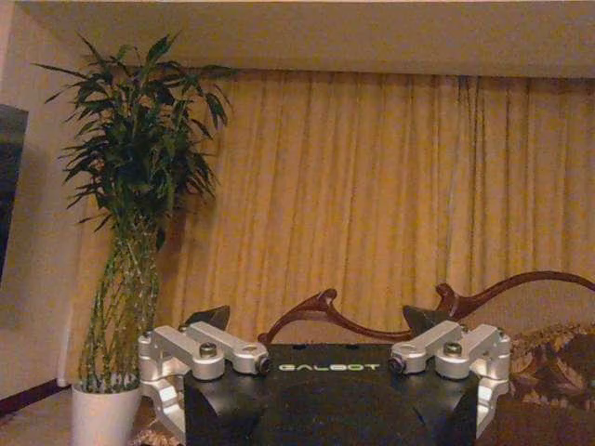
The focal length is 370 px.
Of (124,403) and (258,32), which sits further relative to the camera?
(258,32)

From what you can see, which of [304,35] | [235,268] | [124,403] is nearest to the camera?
[124,403]

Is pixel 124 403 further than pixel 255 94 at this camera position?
No

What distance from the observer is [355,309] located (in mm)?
2330

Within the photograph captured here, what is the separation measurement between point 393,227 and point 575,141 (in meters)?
1.260

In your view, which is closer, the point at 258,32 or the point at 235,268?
the point at 258,32

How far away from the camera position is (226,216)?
2.469m

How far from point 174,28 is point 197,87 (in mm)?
376

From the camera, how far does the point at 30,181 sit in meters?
2.133

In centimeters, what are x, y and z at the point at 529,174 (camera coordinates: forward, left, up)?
(229.2, -144.9, 33.8)

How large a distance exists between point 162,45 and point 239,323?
1662 millimetres

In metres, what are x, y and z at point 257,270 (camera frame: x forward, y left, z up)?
(2.422, 0.274, -0.284)

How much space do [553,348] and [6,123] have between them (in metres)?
2.615

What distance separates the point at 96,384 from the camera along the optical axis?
173.7 centimetres

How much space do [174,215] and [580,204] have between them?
2562 mm

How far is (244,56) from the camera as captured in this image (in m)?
2.353

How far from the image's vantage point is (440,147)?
7.750 feet

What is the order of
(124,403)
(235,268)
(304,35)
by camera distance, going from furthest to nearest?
(235,268) > (304,35) > (124,403)

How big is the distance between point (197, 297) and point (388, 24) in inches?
77.52

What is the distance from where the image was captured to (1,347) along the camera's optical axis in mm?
2035

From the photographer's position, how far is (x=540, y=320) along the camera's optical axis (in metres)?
1.618

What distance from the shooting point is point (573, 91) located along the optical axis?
2328 millimetres

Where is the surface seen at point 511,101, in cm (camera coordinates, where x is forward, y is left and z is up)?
(236.4, -138.0, 82.1)
